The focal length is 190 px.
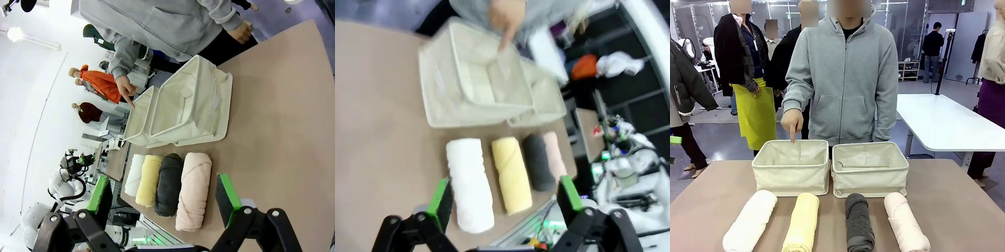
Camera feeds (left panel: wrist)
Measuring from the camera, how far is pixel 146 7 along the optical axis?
567 mm

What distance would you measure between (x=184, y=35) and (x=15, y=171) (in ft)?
15.301

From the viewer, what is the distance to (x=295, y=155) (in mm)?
310

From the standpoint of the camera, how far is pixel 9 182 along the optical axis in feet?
10.364

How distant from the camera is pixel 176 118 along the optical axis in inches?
29.95

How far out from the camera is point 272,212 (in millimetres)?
88

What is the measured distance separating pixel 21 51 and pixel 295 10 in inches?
230.14

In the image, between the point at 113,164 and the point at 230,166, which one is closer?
the point at 230,166

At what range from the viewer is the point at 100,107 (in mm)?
4955

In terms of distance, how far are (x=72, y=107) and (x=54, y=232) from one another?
16.632 ft

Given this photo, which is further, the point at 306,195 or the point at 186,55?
the point at 186,55

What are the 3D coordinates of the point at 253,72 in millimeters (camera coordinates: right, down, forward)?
(238, -159, 479)

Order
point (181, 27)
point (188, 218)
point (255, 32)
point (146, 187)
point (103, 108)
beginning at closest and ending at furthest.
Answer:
1. point (188, 218)
2. point (181, 27)
3. point (146, 187)
4. point (255, 32)
5. point (103, 108)

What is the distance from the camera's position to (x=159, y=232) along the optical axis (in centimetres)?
90.8

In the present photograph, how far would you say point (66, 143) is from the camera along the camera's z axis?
4.233 metres

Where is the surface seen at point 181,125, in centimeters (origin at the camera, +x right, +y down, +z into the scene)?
(3.4, -1.2, 49.0)

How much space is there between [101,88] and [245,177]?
2.591 meters

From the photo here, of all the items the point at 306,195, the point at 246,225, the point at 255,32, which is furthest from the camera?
the point at 255,32

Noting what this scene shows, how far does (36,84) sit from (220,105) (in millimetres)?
5050

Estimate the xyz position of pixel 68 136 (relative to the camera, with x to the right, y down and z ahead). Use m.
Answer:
(-2.491, 0.175, 4.291)

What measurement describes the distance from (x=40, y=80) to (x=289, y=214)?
538.4 cm

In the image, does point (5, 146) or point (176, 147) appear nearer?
point (176, 147)

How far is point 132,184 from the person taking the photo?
87.3 centimetres
